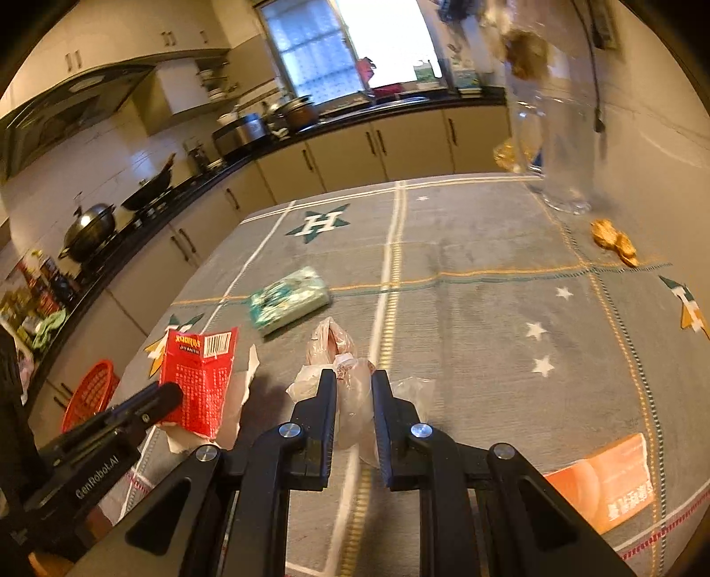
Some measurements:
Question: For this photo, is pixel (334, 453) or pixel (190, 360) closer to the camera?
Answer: pixel (334, 453)

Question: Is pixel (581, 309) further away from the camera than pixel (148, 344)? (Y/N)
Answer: N

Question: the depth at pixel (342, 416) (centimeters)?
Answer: 11.6 cm

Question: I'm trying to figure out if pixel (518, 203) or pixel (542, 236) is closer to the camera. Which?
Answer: pixel (542, 236)

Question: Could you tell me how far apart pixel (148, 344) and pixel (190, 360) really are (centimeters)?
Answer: 20.3 cm

